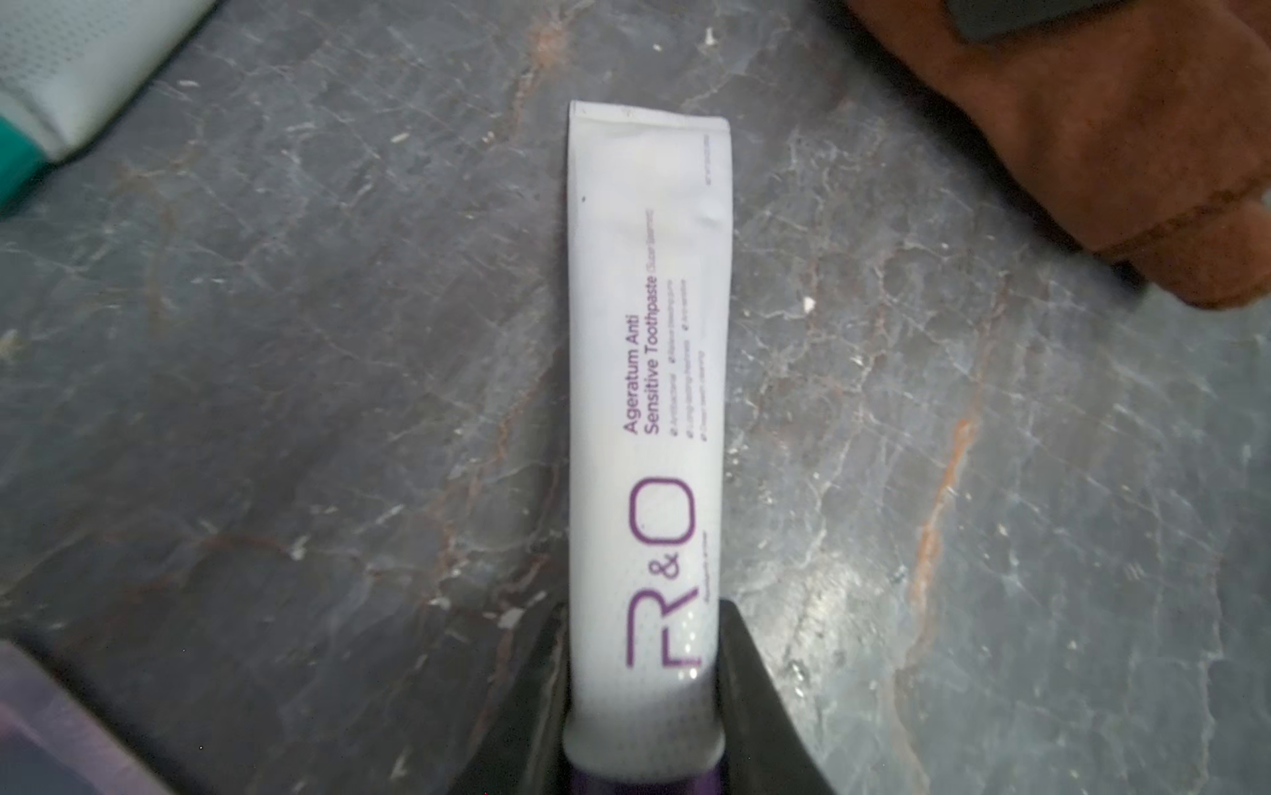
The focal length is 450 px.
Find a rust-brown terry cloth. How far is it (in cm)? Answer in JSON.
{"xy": [1119, 103], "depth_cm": 11.7}
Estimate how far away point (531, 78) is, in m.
0.134
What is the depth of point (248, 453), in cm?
10.0
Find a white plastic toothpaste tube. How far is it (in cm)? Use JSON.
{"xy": [651, 161], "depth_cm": 12.5}
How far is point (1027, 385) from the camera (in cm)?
13.2
